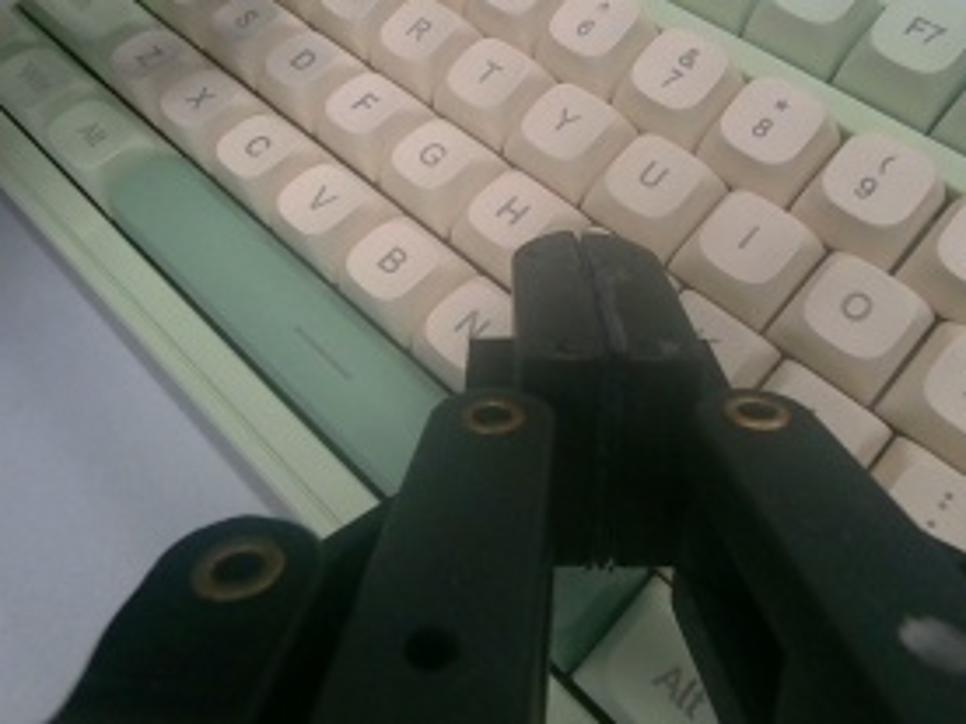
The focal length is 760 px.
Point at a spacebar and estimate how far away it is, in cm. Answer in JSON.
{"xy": [351, 382], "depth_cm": 11.6}
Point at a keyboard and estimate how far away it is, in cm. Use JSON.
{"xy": [950, 225], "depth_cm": 10.9}
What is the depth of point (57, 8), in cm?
16.3
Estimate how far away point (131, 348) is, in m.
0.156
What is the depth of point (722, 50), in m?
0.128
